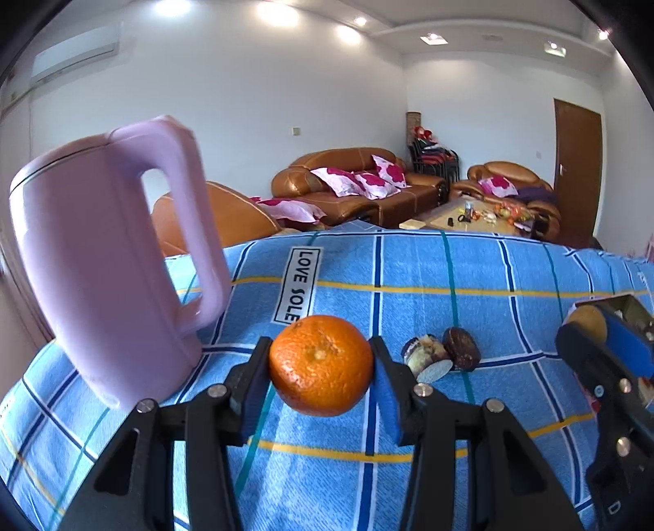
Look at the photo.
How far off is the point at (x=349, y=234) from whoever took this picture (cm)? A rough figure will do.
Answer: 29
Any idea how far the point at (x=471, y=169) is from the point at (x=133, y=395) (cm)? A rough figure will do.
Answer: 403
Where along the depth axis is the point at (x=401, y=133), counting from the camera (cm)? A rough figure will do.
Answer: 343
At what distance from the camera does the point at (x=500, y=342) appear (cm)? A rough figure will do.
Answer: 19
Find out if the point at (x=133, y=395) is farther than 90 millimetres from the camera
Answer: yes
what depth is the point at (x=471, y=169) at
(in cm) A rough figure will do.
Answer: 291
